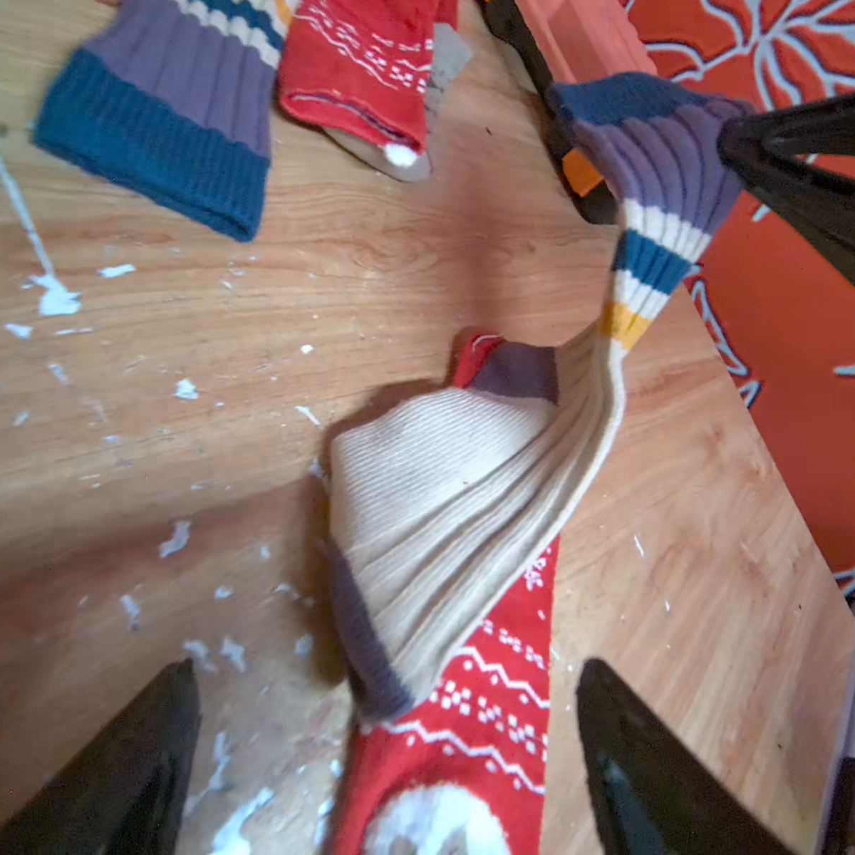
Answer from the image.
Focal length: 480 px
1. To line the hand up with the argyle sock seen at (157,99), how far left or right, and how far up or down? Roughly is fine.
0.08m left / 0.11m up
2. How far from the tips of my gripper is the red sock seen at (356,55)? Roughly is fine.
0.27m
3. After a 0.08m push forward along its pointing axis, is the end effector still shy of the argyle sock seen at (157,99)?
Yes
